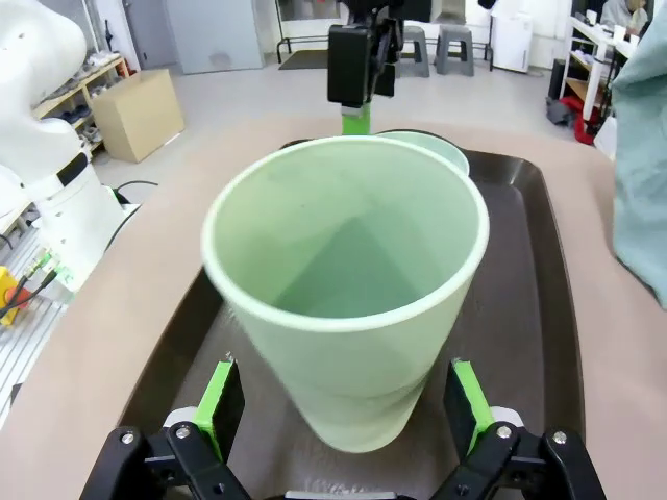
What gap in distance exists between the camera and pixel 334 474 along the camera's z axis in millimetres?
199

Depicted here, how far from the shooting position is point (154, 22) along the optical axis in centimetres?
352.2

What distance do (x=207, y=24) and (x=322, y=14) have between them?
114.2 centimetres

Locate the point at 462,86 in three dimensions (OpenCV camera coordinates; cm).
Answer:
(97.9, -137.4, 268.5)

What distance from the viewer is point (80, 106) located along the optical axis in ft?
7.640

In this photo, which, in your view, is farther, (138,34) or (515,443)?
(138,34)

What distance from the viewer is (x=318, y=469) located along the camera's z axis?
201mm

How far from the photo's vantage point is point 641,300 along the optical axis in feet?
0.850

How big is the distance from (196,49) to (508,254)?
4008 millimetres

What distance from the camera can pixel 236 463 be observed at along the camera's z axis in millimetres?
206

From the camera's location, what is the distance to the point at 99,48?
238.8 centimetres

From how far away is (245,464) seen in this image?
205 mm

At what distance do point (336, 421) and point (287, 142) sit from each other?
1.323ft

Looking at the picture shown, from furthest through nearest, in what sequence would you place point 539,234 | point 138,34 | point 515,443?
point 138,34
point 539,234
point 515,443

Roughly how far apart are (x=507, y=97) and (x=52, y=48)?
2934 mm

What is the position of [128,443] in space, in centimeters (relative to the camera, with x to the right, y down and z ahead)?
(-5.5, 4.8, 8.1)

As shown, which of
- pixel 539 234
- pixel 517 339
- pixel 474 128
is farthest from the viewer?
pixel 474 128

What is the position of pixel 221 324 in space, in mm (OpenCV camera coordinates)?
(-91, 50, 281)

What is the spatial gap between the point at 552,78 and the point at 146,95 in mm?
2921

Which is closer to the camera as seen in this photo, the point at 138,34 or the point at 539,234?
the point at 539,234

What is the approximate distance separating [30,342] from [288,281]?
0.582 metres

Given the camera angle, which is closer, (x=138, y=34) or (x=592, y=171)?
(x=592, y=171)

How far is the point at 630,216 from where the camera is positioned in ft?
0.890
